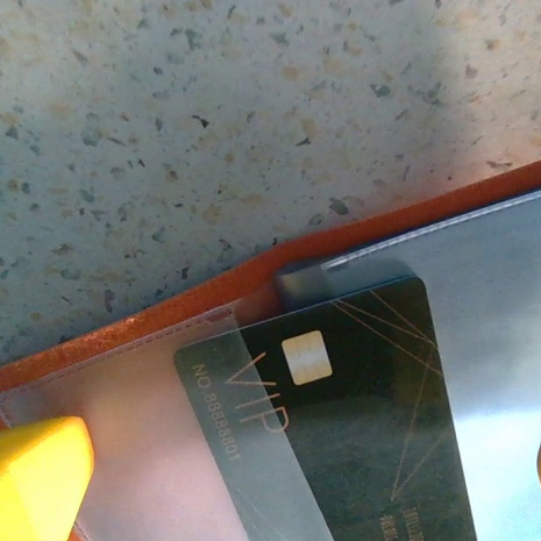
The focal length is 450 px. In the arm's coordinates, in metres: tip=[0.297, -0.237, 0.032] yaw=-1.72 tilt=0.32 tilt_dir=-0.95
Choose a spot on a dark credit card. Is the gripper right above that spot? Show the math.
Dark credit card: at (342, 432)
Going straight down, the gripper lands at: (305, 425)
Gap right in the picture ~ 0.009 m
Gap up in the picture ~ -0.003 m
Picture right, in the arm's axes = (cos(yaw), sin(yaw)) = (cos(-1.72), sin(-1.72)) = (-0.149, -0.989)
Picture up, in the arm's axes = (-sin(yaw), cos(yaw)) = (0.989, -0.149)
Move = gap right * picture right + gap up * picture up = 0.009 * (-0.149, -0.989) + (-0.003) * (0.989, -0.149) = (-0.004, -0.008) m
Target = tip + move = (0.297, -0.237) + (-0.004, -0.008) = (0.293, -0.245) m
Distance to move = sqrt((-0.004)**2 + (-0.008)**2) = 0.009 m
Lined up (within 0.02 m)? 0.009 < 0.02, so yes
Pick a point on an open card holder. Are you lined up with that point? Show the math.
Open card holder: at (517, 315)
Going straight down, the gripper lands at: (305, 425)
Gap right in the picture ~ 0.046 m
Gap up in the picture ~ 0.024 m
Picture right, in the arm's axes = (cos(yaw), sin(yaw)) = (cos(-1.72), sin(-1.72)) = (-0.149, -0.989)
Picture up, in the arm's axes = (-sin(yaw), cos(yaw)) = (0.989, -0.149)
Move = gap right * picture right + gap up * picture up = 0.046 * (-0.149, -0.989) + 0.024 * (0.989, -0.149) = (0.017, -0.049) m
Target = tip + move = (0.297, -0.237) + (0.017, -0.049) = (0.314, -0.286) m
Distance to move = sqrt(0.017**2 + (-0.049)**2) = 0.052 m
Lined up (within 0.02 m)? 0.052 >= 0.02, so no
